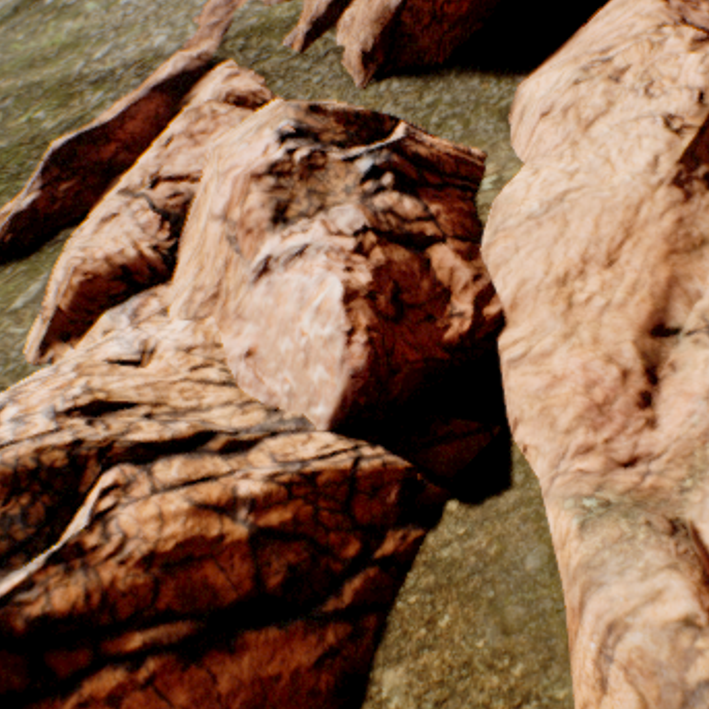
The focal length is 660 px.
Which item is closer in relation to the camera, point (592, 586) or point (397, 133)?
point (592, 586)

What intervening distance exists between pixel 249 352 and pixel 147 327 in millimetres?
6220

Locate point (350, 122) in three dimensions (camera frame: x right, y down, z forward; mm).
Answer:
(4, -9229, 26528)

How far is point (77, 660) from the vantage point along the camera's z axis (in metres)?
15.4

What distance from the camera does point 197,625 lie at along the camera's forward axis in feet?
52.4

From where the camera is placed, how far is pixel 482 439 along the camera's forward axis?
19555mm

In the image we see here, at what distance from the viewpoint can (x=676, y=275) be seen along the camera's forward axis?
60.3 feet

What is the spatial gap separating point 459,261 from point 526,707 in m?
13.0

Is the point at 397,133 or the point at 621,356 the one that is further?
the point at 397,133

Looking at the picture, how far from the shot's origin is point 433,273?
70.7 feet

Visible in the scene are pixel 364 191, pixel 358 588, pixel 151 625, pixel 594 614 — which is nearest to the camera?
pixel 594 614

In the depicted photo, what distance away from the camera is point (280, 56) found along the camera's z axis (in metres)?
41.1

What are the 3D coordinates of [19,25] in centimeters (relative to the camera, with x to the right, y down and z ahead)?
(-2895, -2916, 6338)

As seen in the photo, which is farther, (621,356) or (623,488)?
(621,356)

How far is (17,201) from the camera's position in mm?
39736

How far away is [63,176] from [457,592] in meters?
32.6

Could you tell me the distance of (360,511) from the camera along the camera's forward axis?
18075mm

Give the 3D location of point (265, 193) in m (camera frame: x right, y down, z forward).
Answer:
(-2.92, -5.65, 23.79)

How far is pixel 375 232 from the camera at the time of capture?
849 inches

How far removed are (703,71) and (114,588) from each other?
2287 cm

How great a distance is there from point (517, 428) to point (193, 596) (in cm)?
959

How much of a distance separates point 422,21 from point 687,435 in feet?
88.0

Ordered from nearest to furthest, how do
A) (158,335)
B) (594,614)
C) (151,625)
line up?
1. (594,614)
2. (151,625)
3. (158,335)
